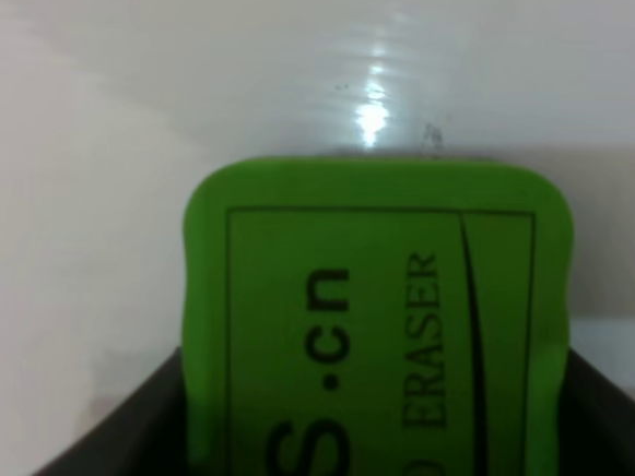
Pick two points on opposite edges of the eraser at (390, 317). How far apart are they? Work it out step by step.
True span ≈ 5.4 cm
Endpoints: (183, 317), (566, 317)
Span in the image = 566 − 183 = 383 px
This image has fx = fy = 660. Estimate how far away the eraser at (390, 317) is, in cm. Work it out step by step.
Depth = focal length × true span ÷ span in the image = 660 × 5.4 ÷ 383 = 9.3 cm
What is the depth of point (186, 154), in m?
0.12
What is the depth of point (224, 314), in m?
0.09
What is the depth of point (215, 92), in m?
0.12
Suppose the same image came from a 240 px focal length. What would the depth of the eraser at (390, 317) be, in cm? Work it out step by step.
Depth = focal length × true span ÷ span in the image = 240 × 5.4 ÷ 383 = 3.4 cm
